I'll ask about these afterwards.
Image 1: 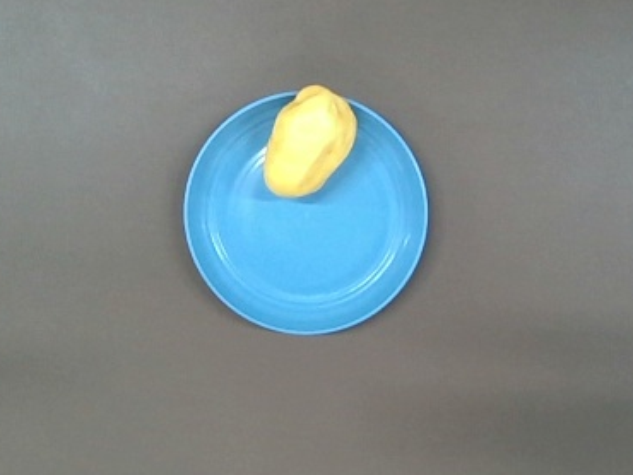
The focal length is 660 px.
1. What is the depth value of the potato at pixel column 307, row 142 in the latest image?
49.9 cm.
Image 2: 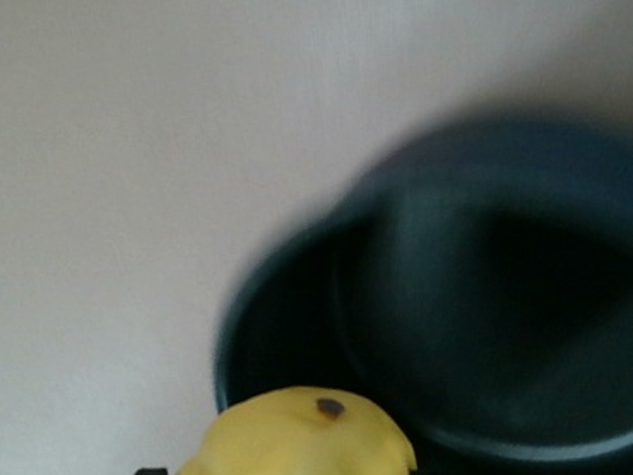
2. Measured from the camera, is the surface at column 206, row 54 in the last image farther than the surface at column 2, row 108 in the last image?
No.
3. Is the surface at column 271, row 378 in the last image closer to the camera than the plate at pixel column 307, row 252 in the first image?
Yes.
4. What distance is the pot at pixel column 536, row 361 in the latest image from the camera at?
24.1 cm.
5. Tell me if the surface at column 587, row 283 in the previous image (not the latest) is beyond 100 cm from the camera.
No.
